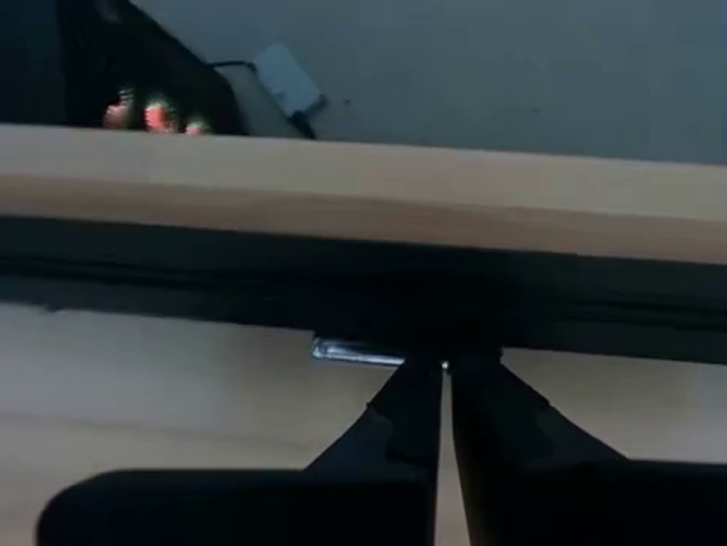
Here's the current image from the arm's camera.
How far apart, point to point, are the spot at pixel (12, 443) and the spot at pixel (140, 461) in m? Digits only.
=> 0.035
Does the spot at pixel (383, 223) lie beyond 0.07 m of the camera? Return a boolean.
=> True
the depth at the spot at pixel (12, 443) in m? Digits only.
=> 0.133
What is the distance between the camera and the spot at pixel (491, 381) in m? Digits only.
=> 0.081
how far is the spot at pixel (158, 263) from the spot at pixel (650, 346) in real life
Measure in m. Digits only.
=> 0.105
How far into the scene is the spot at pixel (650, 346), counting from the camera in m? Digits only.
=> 0.102
